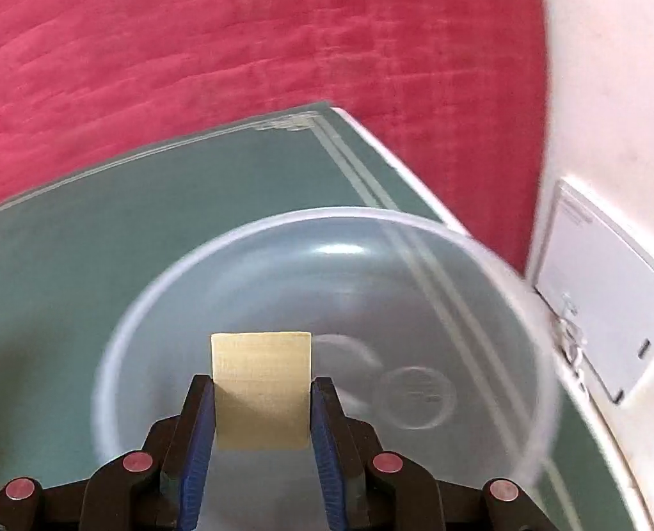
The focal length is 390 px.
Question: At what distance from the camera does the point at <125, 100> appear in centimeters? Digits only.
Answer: 51.6

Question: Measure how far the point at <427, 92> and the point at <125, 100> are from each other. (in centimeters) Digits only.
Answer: 50.2

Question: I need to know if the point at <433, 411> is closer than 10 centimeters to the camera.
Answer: No

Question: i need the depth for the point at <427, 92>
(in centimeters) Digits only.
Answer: 63.3

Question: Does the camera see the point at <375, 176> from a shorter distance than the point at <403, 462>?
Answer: No

